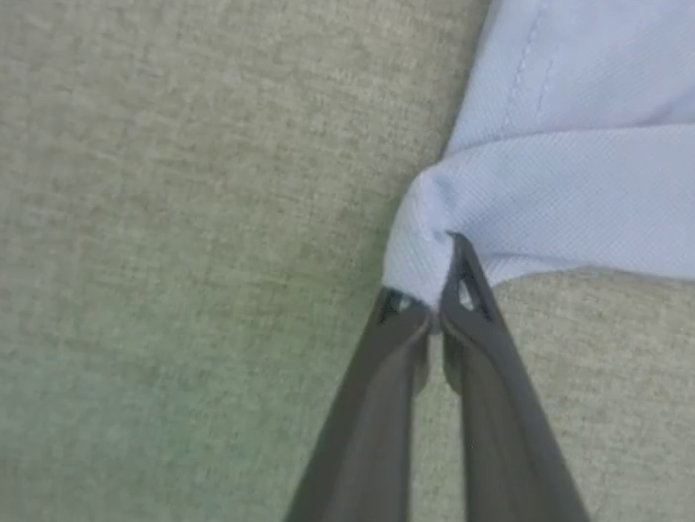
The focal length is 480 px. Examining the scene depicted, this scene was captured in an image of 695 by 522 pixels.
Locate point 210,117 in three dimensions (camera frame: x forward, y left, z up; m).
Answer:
(0.095, 0.027, 0.028)

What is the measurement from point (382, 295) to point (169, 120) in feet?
0.17

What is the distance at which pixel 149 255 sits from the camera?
0.323 ft

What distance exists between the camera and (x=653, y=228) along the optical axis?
100 millimetres

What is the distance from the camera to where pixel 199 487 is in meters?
0.11

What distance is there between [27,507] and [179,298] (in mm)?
53

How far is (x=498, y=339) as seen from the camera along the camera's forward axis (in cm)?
7.3

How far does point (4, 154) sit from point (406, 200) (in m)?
0.07

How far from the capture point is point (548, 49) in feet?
0.31

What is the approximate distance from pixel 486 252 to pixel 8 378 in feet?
0.32

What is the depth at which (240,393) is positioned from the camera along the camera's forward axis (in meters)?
0.10

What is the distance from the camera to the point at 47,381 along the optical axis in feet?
0.33

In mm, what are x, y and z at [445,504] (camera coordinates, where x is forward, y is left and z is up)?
(113, -23, -56)

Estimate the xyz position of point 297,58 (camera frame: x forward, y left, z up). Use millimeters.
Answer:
(95, 10, 41)

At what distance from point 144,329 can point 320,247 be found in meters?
0.04

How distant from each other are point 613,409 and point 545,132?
6.9 cm

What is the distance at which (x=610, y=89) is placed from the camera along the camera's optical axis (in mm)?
96

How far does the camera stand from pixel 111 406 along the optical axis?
0.10 m
